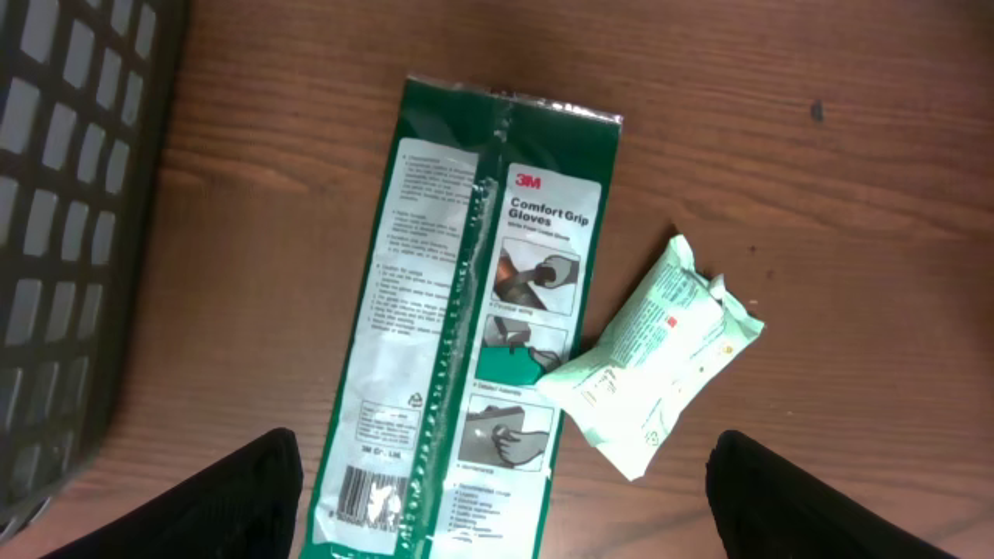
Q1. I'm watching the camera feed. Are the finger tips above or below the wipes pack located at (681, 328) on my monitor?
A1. Below

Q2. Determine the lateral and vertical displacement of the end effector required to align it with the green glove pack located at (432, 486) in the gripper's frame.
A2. Left: 3.8 cm and down: 15.6 cm

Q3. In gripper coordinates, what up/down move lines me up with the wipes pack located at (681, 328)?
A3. Down: 7.8 cm

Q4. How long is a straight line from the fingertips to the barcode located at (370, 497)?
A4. Roughly 21.4 cm

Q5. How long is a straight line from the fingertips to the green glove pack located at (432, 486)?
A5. Roughly 20.8 cm

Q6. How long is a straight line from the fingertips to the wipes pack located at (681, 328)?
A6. Roughly 21.7 cm

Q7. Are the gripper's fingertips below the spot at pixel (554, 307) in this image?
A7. Yes

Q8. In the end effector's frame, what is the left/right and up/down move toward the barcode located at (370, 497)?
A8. Left: 7.2 cm and down: 15.8 cm

